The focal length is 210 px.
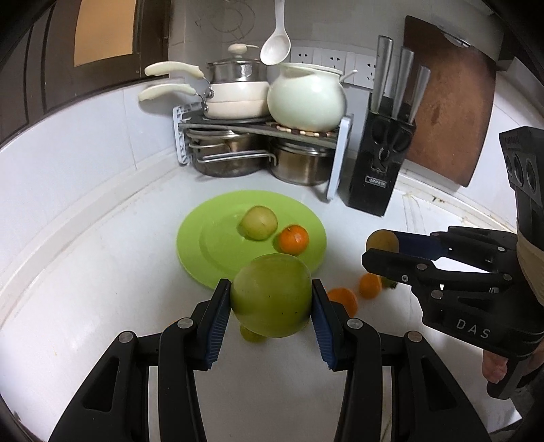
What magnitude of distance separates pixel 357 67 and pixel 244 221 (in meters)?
0.46

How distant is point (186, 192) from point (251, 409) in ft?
1.32

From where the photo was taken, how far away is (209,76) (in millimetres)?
364

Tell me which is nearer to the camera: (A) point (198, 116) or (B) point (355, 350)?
(B) point (355, 350)

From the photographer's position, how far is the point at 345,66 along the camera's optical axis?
0.37 meters

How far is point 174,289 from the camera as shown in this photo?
241 millimetres

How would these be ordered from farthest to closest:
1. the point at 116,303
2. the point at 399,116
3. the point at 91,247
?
the point at 91,247 → the point at 399,116 → the point at 116,303

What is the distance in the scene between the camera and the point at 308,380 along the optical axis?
167 millimetres

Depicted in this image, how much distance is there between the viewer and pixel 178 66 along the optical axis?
29.5 cm

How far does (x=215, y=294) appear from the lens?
101 mm

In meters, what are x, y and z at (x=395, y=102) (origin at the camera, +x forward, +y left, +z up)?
(0.235, -0.193, 0.198)

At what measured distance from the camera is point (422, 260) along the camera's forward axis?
10.6cm

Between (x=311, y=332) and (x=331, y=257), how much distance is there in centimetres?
12.4

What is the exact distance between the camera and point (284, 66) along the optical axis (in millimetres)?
279

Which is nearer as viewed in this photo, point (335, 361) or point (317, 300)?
point (335, 361)

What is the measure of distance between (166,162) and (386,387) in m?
0.61

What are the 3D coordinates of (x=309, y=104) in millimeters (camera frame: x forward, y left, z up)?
(300, -67, 211)

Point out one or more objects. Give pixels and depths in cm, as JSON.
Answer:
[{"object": "big green fruit", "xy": [271, 294], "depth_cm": 9.7}]
